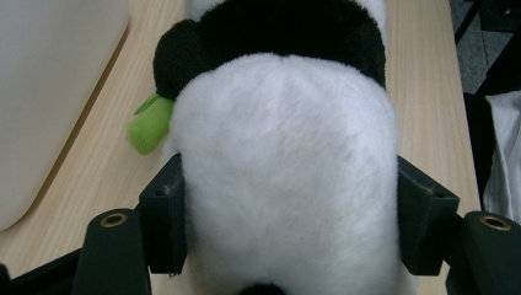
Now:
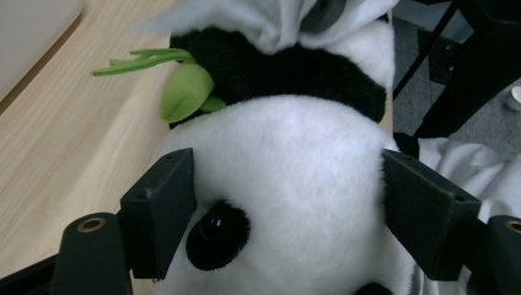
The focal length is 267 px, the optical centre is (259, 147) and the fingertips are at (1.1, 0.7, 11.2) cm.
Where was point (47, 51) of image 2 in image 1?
[106, 66]
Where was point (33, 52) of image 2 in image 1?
[96, 69]
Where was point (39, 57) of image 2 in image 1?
[101, 72]
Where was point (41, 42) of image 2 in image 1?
[101, 59]
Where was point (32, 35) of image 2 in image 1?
[93, 54]
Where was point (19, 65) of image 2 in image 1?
[87, 84]
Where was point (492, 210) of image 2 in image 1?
out of view
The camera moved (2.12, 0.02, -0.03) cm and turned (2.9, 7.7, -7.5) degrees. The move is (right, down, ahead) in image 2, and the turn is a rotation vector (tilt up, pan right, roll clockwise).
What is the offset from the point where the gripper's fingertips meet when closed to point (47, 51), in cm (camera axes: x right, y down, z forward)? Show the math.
In image 1: (106, 66)
Lens distortion: small
With the camera's turn undone = (106, 66) rotated by (-2.9, -7.7, 7.5) degrees = (70, 51)
Parallax in x = 70 - 47 = 23 px
Pixels from centre = 70 - 259 = -189 px
Depth = (focal length * move right - pixels from centre * move ahead) / parallax = (267 * 2.12 - (-189) * (-0.03)) / 23 = (566.04 - 5.67) / 23 = 560.37 / 23 = 24.4 cm
Right of the camera: about -19.6 cm
Down from the camera: about -8.8 cm
Offset = (right, down, depth) - fingertips = (-19.6, -8.8, 24.4) - (1.1, 0.7, 11.2) = (-20.7, -9.5, 13.2) cm
Between the fingers? no
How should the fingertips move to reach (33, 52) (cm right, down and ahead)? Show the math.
In image 1: (96, 69)
Lens distortion: small
With the camera's turn undone = (96, 69) rotated by (-2.9, -7.7, 7.5) degrees = (58, 52)
Parallax in x = 58 - 33 = 25 px
Pixels from centre = 58 - 259 = -201 px
Depth = (focal length * move right - pixels from centre * move ahead) / parallax = (267 * 2.12 - (-201) * (-0.03)) / 25 = (566.04 - 6.03) / 25 = 560.01 / 25 = 22.4 cm
Right of the camera = (x - centre x) * depth / focal length = (33 - 259) * 22.4 / 267 = -19.0 cm
Down from the camera = (y - centre y) * depth / focal length = (52 - 147) * 22.4 / 267 = -8.0 cm
Offset = (right, down, depth) - fingertips = (-19.0, -8.0, 22.4) - (1.1, 0.7, 11.2) = (-20.1, -8.7, 11.2) cm
Between the fingers? no
